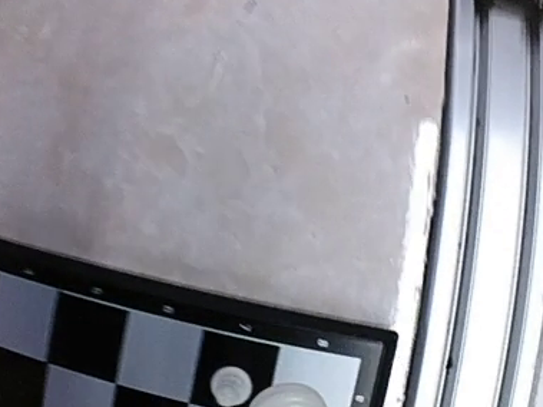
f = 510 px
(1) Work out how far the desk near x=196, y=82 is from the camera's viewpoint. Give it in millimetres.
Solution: Its depth is about 229 millimetres.
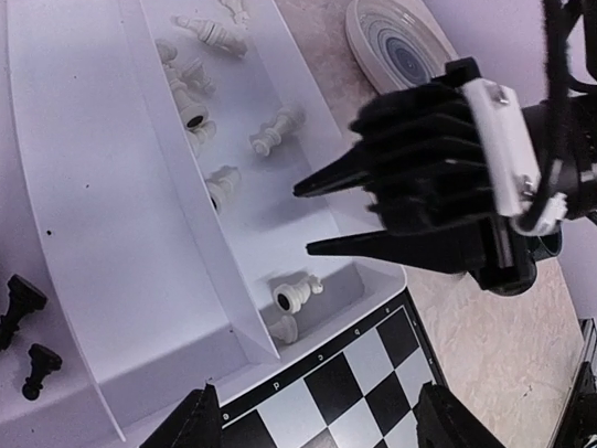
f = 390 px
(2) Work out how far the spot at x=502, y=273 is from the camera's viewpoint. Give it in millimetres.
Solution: Its depth is about 151 millimetres.
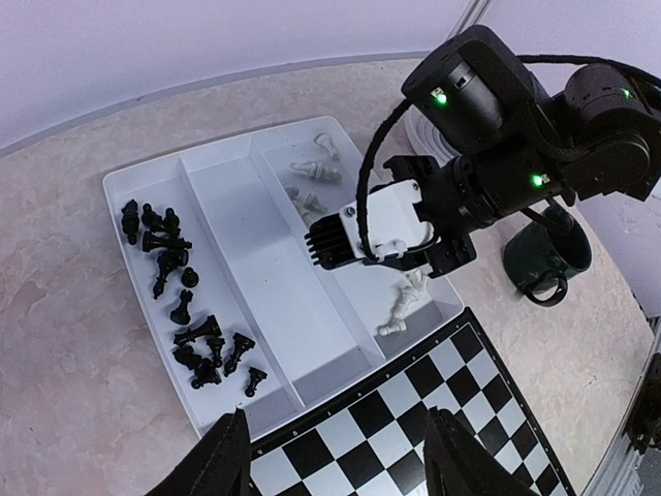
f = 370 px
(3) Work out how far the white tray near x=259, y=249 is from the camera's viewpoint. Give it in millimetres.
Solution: Its depth is about 343 millimetres.
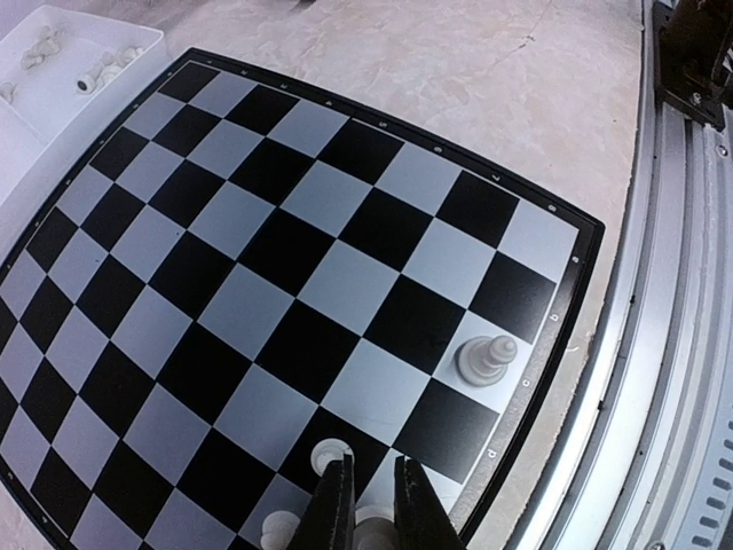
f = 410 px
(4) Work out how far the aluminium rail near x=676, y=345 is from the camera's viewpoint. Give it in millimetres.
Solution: Its depth is about 170 millimetres.
